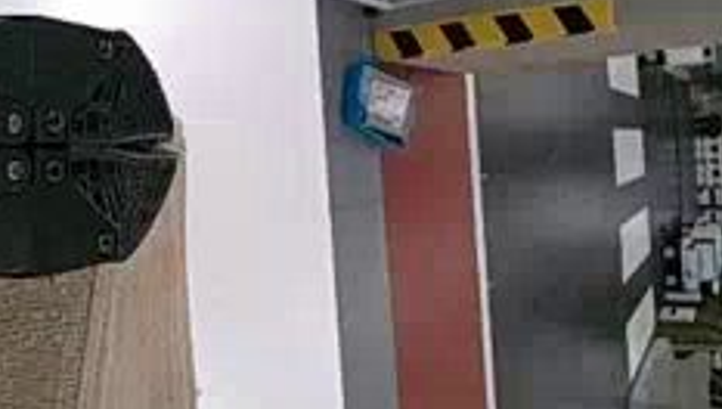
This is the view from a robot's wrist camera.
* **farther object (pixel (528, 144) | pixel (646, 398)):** Pixel (646, 398).
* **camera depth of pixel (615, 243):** 6.04 meters.
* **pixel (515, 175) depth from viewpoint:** 3.69 meters.
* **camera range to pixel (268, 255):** 0.51 meters.
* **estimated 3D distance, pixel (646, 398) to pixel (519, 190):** 3.99 meters.
